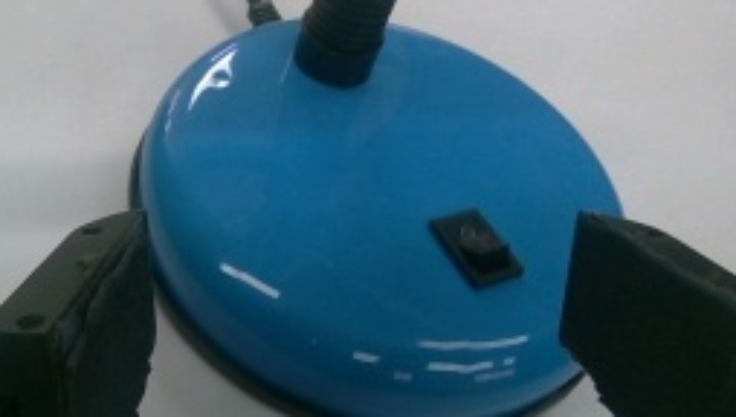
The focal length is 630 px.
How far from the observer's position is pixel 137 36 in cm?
21.8

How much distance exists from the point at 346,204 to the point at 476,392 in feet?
0.175

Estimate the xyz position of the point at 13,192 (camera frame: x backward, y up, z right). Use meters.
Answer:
(-0.160, 0.005, -0.096)

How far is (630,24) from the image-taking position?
318 millimetres

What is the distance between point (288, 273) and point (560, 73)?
0.178m

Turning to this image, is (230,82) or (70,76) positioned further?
(70,76)

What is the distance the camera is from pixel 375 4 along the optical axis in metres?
0.172

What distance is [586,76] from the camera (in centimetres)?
27.6

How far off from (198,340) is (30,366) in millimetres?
87

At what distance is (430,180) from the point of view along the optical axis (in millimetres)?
169

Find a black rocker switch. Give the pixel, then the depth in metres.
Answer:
(476, 244), 0.154 metres

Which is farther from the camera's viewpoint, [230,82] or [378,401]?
[230,82]

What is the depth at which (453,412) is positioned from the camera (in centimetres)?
13.9

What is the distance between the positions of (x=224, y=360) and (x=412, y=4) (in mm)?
189

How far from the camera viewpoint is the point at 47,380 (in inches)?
2.41

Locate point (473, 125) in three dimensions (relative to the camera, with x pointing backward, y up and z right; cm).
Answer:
(-18.9, 2.4, 3.0)

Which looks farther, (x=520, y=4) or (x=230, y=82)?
(x=520, y=4)

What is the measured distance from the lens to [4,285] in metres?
0.142
